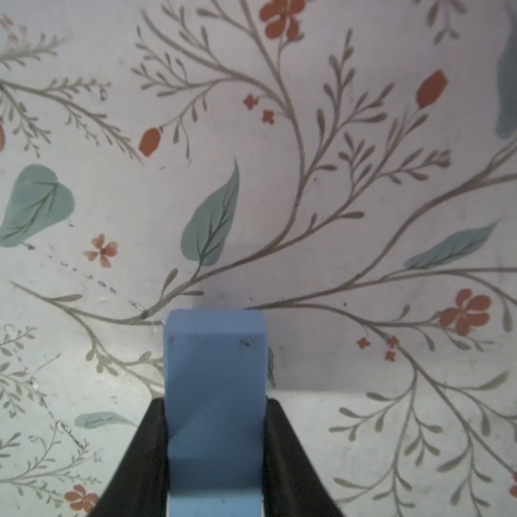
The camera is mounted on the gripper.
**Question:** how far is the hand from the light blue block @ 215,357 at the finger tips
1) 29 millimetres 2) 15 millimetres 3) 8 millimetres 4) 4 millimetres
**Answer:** 1

